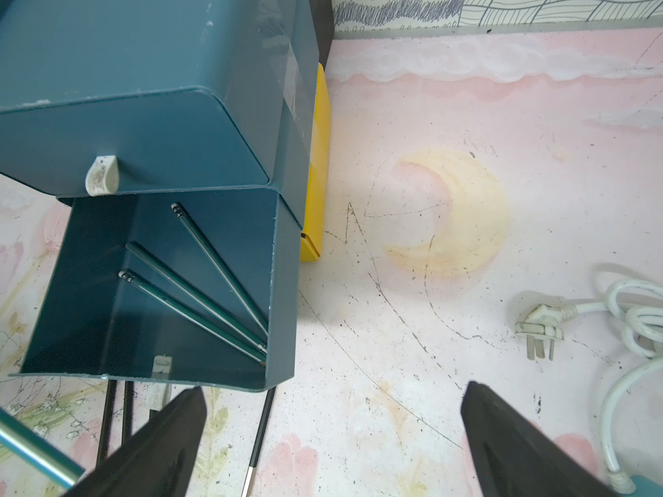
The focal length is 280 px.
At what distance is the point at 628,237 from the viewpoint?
0.275 metres

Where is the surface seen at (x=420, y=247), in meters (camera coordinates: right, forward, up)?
(0.099, 0.309, 0.002)

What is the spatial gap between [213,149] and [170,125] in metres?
0.022

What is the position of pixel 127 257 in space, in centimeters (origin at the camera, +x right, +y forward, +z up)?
(-20.1, 27.3, -0.8)

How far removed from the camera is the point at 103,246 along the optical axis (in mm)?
252

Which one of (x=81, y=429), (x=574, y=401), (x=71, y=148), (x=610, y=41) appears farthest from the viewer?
(x=610, y=41)

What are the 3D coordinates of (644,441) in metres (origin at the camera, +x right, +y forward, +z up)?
(0.250, 0.226, -0.143)

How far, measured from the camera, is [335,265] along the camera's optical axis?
1.050 feet

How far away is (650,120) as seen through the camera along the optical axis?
308 millimetres

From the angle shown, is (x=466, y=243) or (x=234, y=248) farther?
(x=466, y=243)

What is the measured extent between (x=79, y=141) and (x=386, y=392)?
0.291 m

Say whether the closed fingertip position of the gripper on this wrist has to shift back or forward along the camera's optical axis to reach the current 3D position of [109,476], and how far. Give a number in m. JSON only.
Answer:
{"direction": "back", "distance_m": 0.035}

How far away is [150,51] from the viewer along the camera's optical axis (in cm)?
12.7

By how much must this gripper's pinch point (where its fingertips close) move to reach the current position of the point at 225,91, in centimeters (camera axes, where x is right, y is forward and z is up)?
(-4.7, 2.6, 11.4)

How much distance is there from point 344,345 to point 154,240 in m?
0.215

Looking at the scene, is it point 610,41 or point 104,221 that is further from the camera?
point 610,41

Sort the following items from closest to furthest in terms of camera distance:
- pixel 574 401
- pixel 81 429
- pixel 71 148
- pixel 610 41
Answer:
1. pixel 71 148
2. pixel 574 401
3. pixel 81 429
4. pixel 610 41

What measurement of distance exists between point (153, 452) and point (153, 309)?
0.217 m

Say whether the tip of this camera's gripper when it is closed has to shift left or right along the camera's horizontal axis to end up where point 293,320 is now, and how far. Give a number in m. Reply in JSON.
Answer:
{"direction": "left", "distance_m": 0.029}

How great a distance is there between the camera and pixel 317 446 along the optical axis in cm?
26.6

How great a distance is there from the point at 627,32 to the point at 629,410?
1.378 ft

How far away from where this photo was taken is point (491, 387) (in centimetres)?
25.6

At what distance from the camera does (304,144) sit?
24.2cm

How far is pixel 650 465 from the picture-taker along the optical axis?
0.725 ft

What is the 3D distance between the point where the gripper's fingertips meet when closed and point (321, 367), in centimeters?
20.3

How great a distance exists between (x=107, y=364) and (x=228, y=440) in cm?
13.1

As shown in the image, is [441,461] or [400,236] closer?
[441,461]
